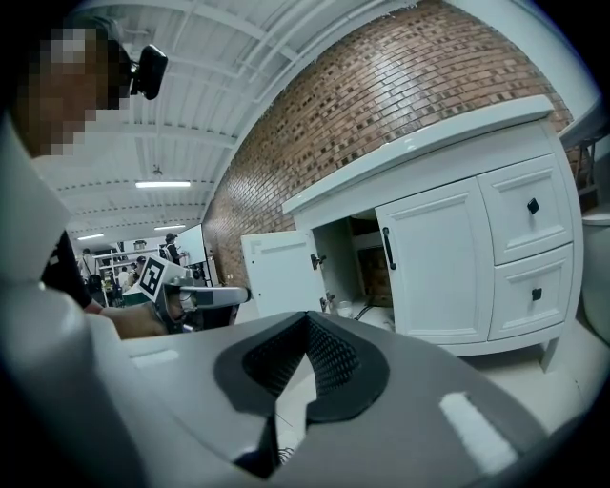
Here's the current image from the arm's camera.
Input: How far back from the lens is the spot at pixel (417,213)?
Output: 12.5 in
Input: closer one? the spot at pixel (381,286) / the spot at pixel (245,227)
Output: the spot at pixel (381,286)
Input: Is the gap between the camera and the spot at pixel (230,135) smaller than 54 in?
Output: no
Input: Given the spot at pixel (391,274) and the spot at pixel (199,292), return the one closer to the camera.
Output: the spot at pixel (199,292)
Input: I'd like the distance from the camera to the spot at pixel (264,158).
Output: 62.3 in
